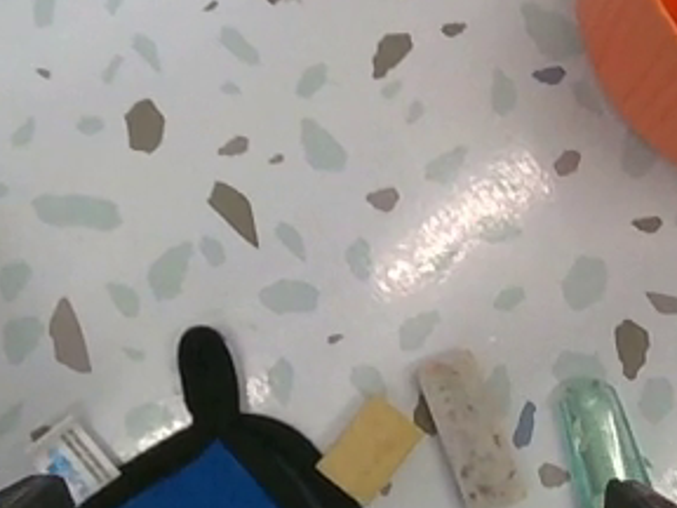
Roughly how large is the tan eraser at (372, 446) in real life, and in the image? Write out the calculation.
Real size ≈ 3.1 cm
Edge pixels: (342, 487), (399, 412)
Size in pixels = √((399 - 342)² + (487 - 412)²) = 94 px
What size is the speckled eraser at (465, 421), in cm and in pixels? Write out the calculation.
Real size ≈ 5.5 cm
Edge pixels: (440, 355), (499, 506)
Size in pixels = √((499 - 440)² + (506 - 355)²) = 162 px
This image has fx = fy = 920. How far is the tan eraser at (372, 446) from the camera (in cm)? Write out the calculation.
Distance = focal length · real size / size in pixels = 920 · 3.1 / 94 = 30.3 cm
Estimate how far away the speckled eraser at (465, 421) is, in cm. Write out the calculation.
Distance = focal length · real size / size in pixels = 920 · 5.5 / 162 = 31.2 cm
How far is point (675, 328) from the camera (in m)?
0.321
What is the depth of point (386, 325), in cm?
32.3
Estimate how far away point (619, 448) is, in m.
0.312
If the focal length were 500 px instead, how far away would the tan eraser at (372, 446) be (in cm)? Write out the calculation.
Distance = focal length · real size / size in pixels = 500 · 3.1 / 94 = 16.5 cm
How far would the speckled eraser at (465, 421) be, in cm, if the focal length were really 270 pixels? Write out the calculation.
Distance = focal length · real size / size in pixels = 270 · 5.5 / 162 = 9.2 cm
